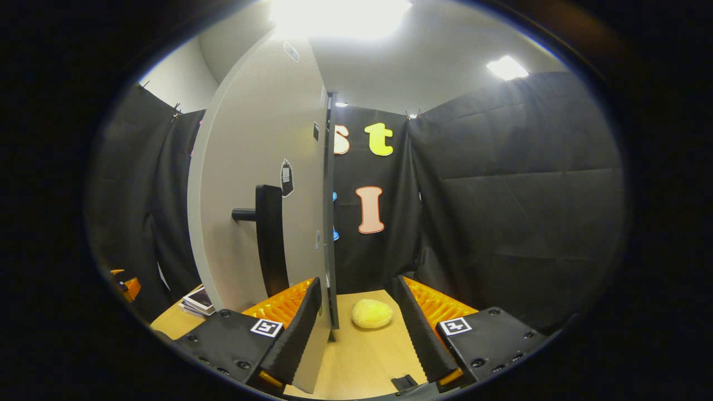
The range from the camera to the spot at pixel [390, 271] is 104.1 centimeters.
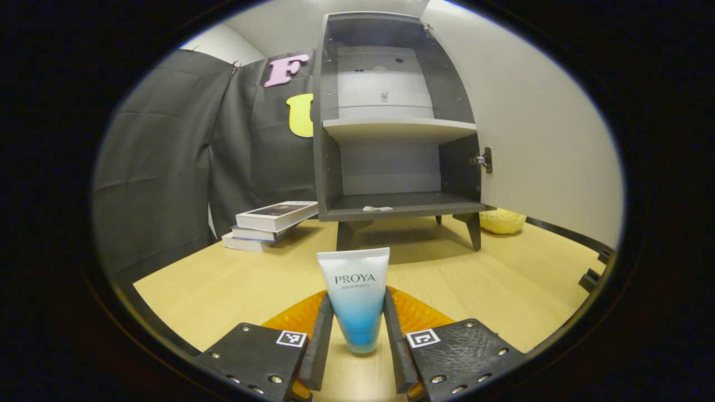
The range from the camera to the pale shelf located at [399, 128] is 35.9 centimeters.
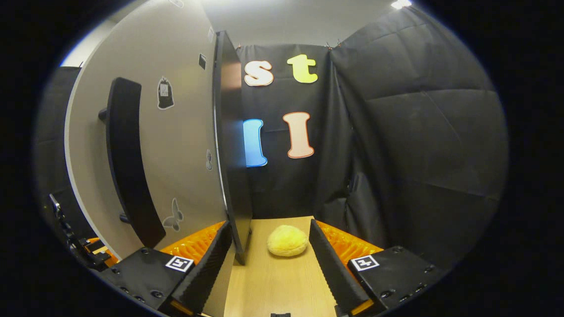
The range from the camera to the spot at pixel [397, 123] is 51.2 centimeters.
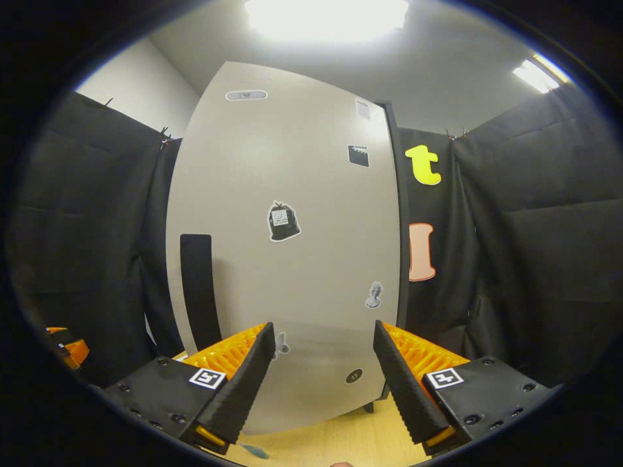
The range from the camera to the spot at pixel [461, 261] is 83.2 centimeters.
